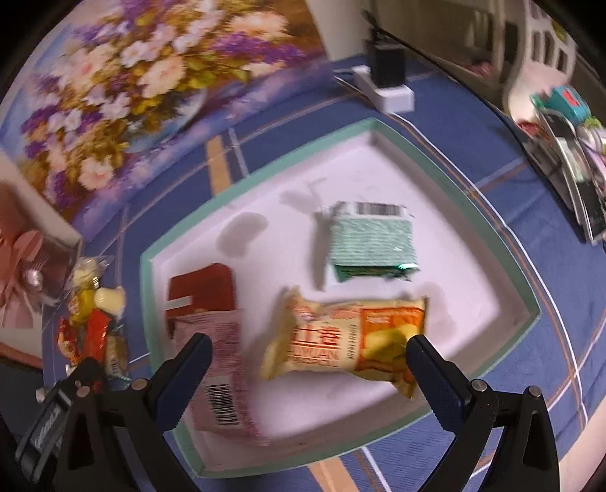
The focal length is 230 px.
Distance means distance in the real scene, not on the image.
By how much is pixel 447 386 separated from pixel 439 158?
0.725 ft

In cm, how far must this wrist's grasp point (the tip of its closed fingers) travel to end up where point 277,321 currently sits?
5.3

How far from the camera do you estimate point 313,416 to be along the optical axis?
14.2 centimetres

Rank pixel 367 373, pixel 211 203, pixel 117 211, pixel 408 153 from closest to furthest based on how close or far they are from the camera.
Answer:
pixel 367 373, pixel 408 153, pixel 211 203, pixel 117 211

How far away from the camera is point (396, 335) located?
119 millimetres

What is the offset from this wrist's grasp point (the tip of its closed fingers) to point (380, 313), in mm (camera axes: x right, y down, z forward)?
(42, -9, 0)

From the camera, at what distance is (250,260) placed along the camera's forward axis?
20.2 centimetres

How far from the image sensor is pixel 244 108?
293mm

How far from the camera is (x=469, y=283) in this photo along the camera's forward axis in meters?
0.145

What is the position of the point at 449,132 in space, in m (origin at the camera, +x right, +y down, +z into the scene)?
(0.169, -0.159, 0.204)

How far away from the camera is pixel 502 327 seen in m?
0.125

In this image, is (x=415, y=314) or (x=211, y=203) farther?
(x=211, y=203)

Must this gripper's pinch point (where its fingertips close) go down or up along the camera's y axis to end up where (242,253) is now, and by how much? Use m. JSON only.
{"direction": "up", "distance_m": 0.048}

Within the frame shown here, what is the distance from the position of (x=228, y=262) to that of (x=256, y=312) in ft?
0.187

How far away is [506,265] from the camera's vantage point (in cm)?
12.4

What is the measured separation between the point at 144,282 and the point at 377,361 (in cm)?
22.7

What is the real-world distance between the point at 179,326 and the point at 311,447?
0.137m

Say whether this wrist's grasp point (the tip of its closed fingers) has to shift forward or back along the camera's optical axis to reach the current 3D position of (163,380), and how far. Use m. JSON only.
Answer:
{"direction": "back", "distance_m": 0.066}

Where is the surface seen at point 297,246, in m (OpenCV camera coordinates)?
(-0.008, -0.017, 0.195)

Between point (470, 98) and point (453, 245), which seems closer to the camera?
point (453, 245)

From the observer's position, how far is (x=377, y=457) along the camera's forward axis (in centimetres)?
11.9

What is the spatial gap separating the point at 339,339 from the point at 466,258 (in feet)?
0.400

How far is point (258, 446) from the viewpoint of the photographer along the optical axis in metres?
0.140

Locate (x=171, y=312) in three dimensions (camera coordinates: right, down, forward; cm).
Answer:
(-11.7, 4.0, 17.4)

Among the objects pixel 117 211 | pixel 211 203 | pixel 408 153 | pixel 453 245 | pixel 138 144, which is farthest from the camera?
pixel 117 211

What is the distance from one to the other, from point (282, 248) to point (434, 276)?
12.6 cm

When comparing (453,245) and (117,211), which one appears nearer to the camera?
(453,245)
